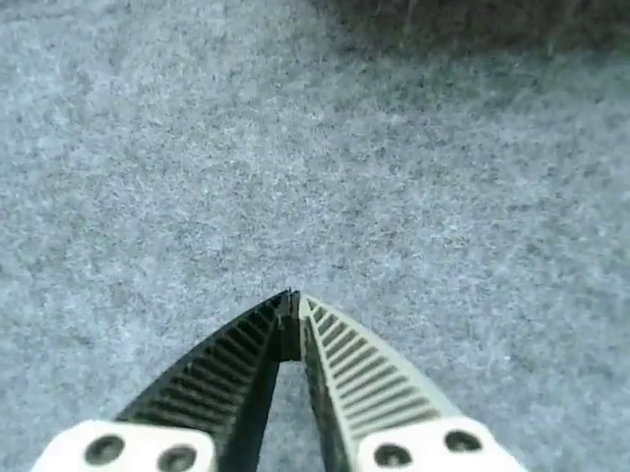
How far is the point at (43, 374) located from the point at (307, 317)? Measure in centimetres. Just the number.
9
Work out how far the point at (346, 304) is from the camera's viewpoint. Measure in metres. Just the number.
0.13
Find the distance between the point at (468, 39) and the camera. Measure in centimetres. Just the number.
13
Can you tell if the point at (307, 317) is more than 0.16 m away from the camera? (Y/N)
N
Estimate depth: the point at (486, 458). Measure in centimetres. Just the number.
7
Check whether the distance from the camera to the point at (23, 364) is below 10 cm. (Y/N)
N
